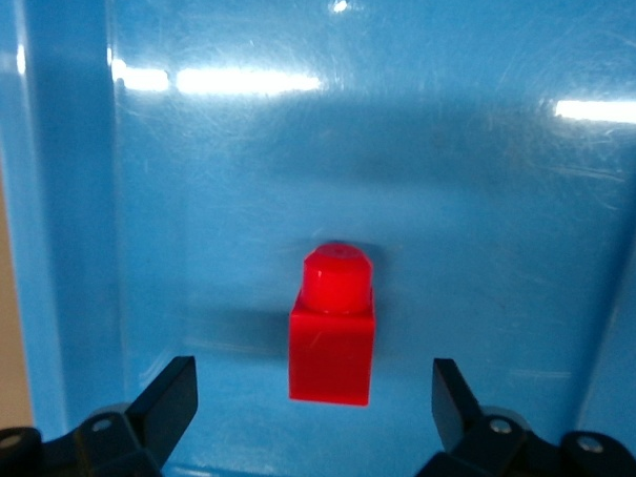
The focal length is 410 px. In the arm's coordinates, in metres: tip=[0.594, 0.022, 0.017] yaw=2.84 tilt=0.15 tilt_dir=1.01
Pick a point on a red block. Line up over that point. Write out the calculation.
Red block: at (332, 324)
Spot straight below the gripper: (314, 383)
Gap right in the image ≈ 0.009 m
Gap up in the image ≈ 0.030 m
Image right, in the arm's axes = (cos(yaw), sin(yaw)) = (cos(2.84), sin(2.84)) = (-0.955, 0.297)
Image up, in the arm's axes = (-sin(yaw), cos(yaw)) = (-0.297, -0.955)
Move = gap right · image right + gap up · image up = 0.009 · (-0.955, 0.297) + 0.030 · (-0.297, -0.955) = (-0.018, -0.026) m
New position = tip + move = (0.594, 0.022) + (-0.018, -0.026) = (0.576, -0.004) m
Length of the move = √((-0.018)² + (-0.026)²) = 0.032 m
Lined up already (within 0.02 m)? 0.032 ≥ 0.02, so no
